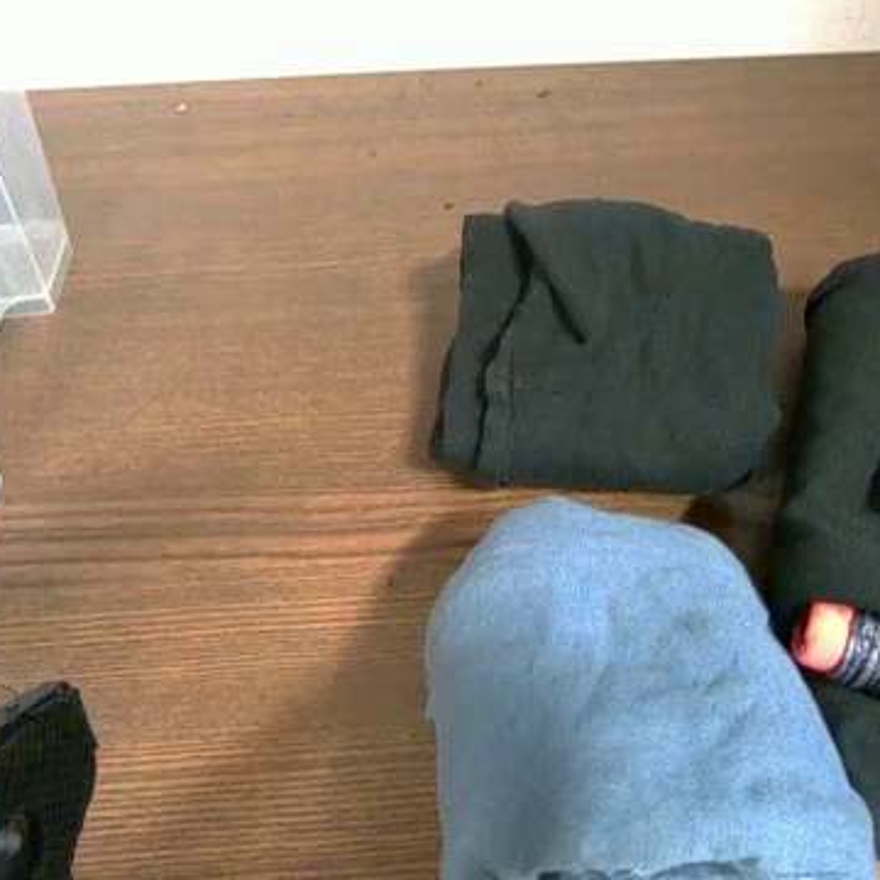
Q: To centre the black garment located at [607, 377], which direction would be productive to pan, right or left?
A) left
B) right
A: B) right
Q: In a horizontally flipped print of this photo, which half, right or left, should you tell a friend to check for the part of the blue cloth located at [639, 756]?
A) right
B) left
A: B) left
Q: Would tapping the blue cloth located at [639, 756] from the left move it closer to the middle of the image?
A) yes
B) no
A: B) no
